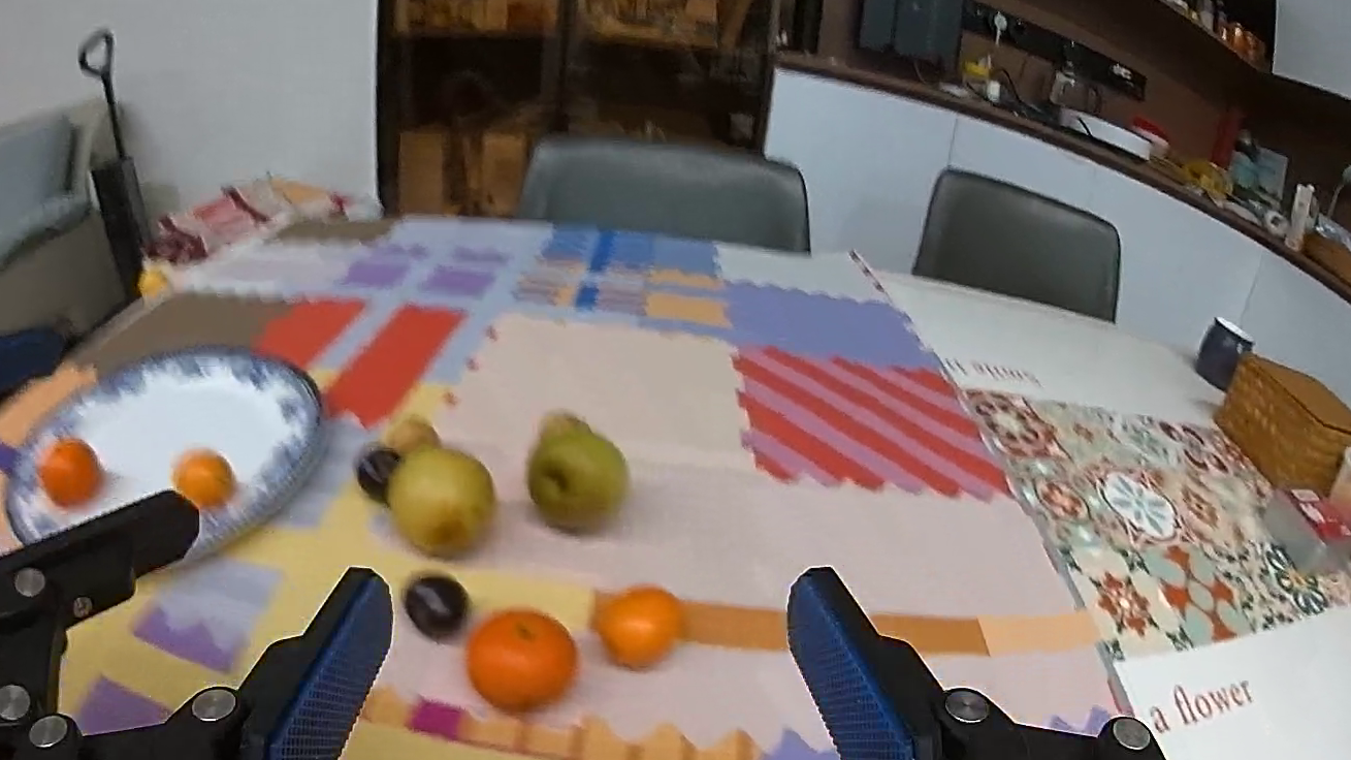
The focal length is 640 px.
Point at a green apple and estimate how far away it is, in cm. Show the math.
Pixel: (439, 493)
Edges: (392, 474), (487, 526)
Size in pixels = sqrt((487 - 392)^2 + (526 - 474)^2) = 108 px
Physical size ≈ 4.9 cm
Distance = focal length * physical size / size in pixels = 640 * 4.9 / 108 = 29.0 cm
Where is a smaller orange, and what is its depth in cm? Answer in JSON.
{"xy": [72, 474], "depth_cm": 26.0}
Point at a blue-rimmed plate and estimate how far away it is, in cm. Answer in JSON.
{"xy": [238, 404], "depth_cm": 36.9}
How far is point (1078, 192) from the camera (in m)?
1.04
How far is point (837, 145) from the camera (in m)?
1.10
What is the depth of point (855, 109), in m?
1.06
